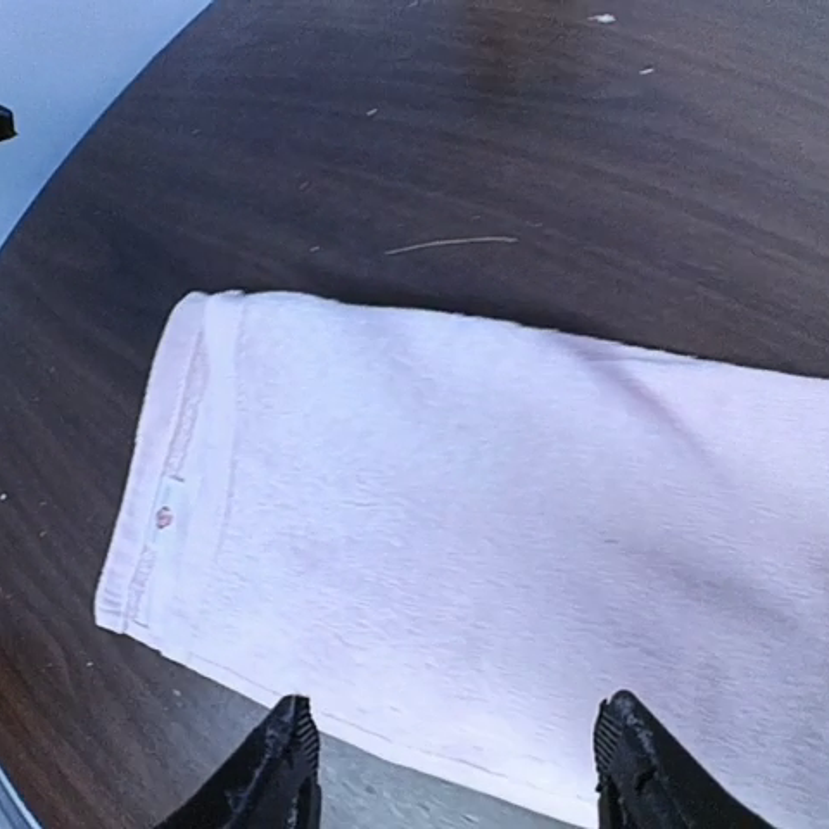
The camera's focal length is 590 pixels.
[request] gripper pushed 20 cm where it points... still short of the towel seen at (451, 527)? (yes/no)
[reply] no
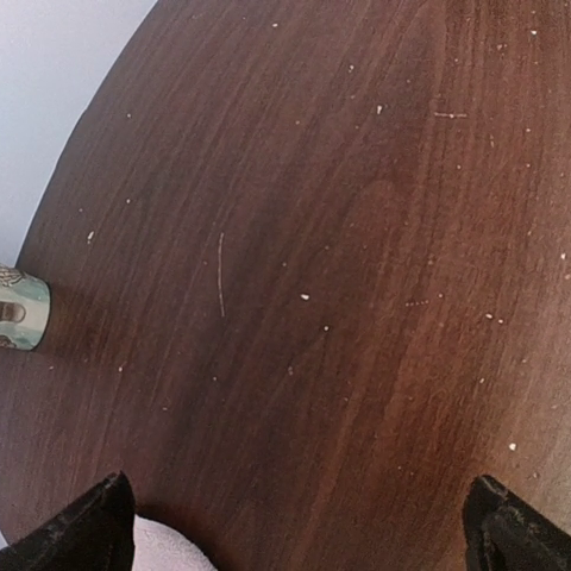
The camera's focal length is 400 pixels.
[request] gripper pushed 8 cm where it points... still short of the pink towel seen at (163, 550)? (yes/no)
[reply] no
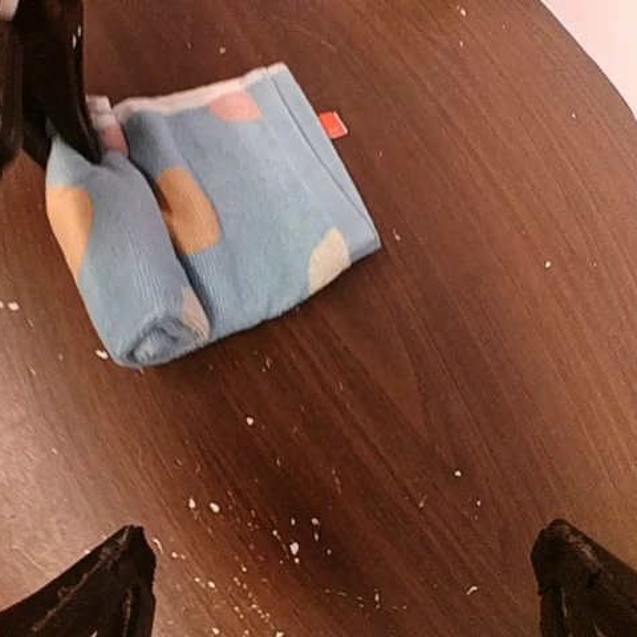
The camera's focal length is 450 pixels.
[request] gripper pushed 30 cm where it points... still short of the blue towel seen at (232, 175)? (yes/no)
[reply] no
